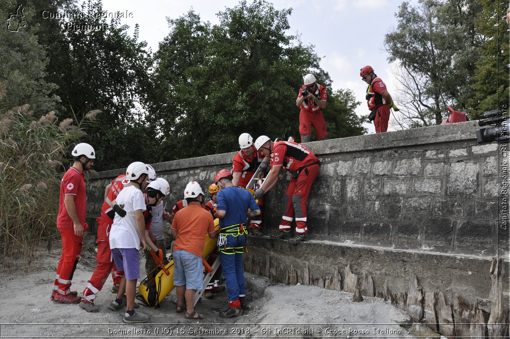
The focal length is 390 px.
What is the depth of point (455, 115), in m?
5.52
